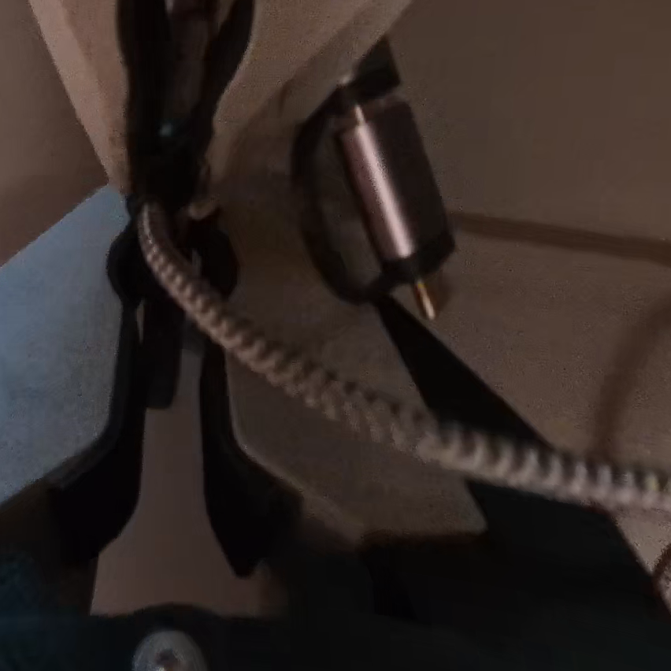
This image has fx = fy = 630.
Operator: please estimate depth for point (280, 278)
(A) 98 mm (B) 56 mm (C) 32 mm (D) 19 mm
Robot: A
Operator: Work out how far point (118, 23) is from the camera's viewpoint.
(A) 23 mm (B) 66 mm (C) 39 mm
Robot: B
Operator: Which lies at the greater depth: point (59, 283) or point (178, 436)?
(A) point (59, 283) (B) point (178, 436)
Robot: B
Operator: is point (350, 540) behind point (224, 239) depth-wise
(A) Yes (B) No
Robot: B
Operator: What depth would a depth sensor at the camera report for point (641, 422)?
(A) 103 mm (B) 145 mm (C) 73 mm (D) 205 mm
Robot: B
